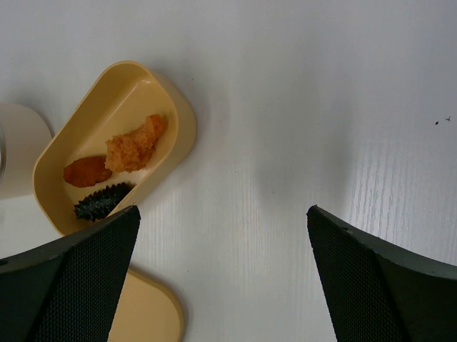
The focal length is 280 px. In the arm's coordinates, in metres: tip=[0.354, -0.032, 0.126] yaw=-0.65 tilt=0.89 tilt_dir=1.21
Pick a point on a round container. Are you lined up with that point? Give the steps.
Round container: pixel (24, 132)
Where the gripper would land if lowered vertically: (263, 191)
Gap right in the picture ≈ -0.255 m
Gap up in the picture ≈ 0.059 m
Picture right, in the arm's axes = (cos(yaw), sin(yaw)) = (cos(-0.65), sin(-0.65)) = (0.796, -0.605)
Picture up, in the arm's axes = (-sin(yaw), cos(yaw)) = (0.605, 0.796)
Move = gap right · picture right + gap up · picture up = -0.255 · (0.796, -0.605) + 0.059 · (0.605, 0.796) = (-0.167, 0.201) m
Goal = tip + move = (0.354, -0.032) + (-0.167, 0.201) = (0.187, 0.169) m
Distance to move = √((-0.167)² + 0.201²) = 0.261 m
Lined up (within 0.02 m)? 0.261 ≥ 0.02, so no
